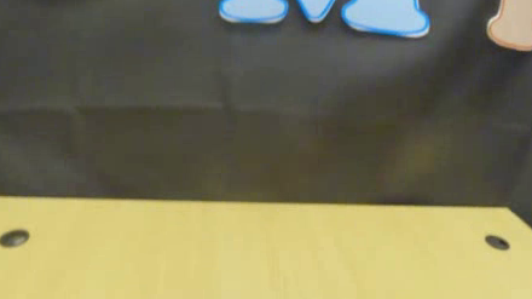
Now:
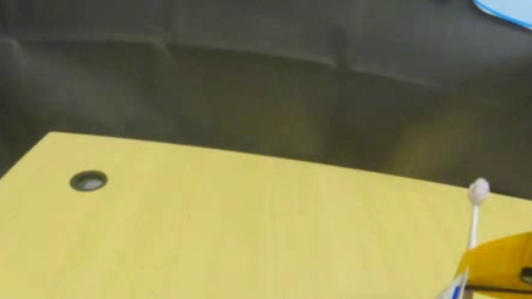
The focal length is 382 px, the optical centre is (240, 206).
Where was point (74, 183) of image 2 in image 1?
[2, 241]
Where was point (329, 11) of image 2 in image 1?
[210, 56]
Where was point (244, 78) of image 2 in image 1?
[143, 130]
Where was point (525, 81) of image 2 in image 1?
[418, 90]
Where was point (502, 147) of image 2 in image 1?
[402, 159]
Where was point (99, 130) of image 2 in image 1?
[28, 191]
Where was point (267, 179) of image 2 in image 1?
[167, 221]
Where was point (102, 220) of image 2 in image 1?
[26, 272]
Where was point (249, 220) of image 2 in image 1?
[143, 259]
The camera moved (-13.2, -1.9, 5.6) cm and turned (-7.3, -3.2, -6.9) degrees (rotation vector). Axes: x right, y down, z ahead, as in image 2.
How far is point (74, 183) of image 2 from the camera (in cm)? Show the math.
In image 1: (2, 241)
Lens distortion: too large to triangulate
Depth ≈ 53.2 cm
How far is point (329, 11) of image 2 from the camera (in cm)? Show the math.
In image 1: (210, 56)
Lens distortion: too large to triangulate
Depth ≈ 56.7 cm
